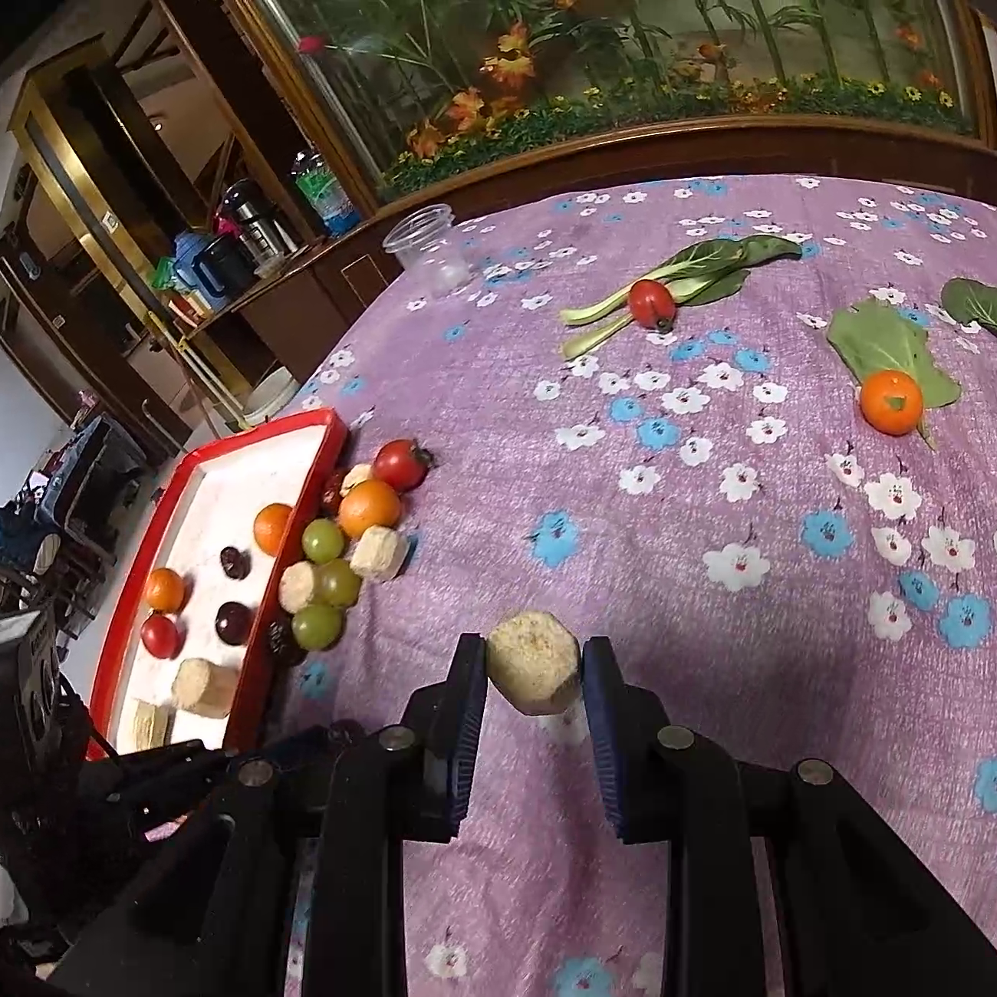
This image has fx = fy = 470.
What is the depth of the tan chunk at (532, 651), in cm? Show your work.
Real span ~ 2.8 cm
Edges: (532, 610), (532, 715)
Span in the image = 715 - 610 = 105 px
Distance from the camera = focal length * real span / span in the image = 470 * 2.8 / 105 = 12.5 cm
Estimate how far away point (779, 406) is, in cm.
21.3
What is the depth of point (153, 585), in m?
0.271
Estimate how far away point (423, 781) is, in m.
0.071
